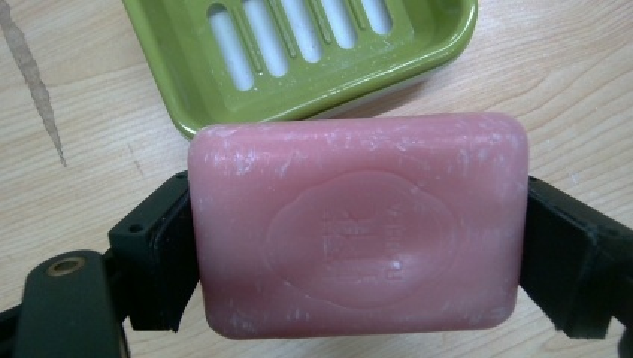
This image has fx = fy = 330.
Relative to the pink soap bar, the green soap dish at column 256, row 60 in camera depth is farther.
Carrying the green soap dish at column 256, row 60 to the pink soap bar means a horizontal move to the right in the frame.
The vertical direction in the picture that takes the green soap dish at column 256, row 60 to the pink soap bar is down.
